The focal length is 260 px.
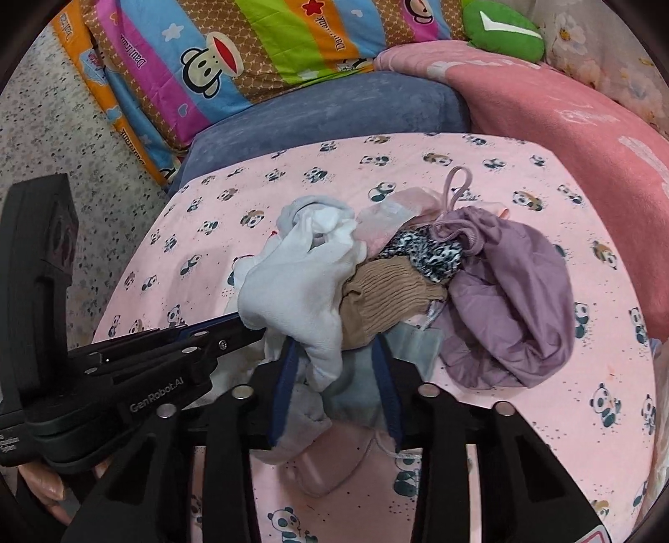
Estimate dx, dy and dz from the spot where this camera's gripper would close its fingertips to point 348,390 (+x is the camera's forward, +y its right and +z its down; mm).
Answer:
(17, 6, 29)

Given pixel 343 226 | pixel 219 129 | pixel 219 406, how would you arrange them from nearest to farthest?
pixel 219 406 → pixel 343 226 → pixel 219 129

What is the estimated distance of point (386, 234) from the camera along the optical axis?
0.604 feet

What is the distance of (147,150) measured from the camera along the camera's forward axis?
59.4 centimetres

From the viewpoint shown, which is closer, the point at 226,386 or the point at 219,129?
the point at 226,386

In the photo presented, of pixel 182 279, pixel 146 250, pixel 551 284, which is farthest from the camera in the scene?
pixel 146 250

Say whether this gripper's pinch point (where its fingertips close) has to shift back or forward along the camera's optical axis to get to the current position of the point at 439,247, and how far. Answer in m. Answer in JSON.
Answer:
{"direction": "forward", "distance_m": 0.023}

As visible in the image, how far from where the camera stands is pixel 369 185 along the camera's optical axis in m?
0.258

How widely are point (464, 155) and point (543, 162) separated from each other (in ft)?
0.392

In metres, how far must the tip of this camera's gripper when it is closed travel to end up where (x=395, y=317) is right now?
0.048

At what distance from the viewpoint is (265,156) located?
383mm

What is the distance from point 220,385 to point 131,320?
8.64 inches

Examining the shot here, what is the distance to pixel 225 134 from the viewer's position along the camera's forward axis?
53.2 centimetres

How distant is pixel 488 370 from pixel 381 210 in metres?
0.142

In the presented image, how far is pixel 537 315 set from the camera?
0.101m

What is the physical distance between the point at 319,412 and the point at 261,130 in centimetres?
53.9

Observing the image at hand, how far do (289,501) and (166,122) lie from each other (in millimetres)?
922

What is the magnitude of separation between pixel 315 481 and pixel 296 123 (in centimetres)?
56.4

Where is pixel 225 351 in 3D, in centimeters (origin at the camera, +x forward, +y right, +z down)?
(12.0, -5.6, 3.5)

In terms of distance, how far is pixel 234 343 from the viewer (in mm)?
129

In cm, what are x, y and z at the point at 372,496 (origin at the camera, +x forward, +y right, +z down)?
(11.0, 2.1, 12.4)

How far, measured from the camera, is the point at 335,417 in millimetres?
142

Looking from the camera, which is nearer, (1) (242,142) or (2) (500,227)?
(2) (500,227)

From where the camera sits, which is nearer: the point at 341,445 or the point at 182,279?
the point at 341,445

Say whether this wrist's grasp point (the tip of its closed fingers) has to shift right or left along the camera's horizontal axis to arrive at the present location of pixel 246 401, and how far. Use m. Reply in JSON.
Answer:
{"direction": "left", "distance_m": 0.029}

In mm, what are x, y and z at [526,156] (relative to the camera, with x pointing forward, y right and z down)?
(242, 251, -165)

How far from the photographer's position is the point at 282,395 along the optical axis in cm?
8.2
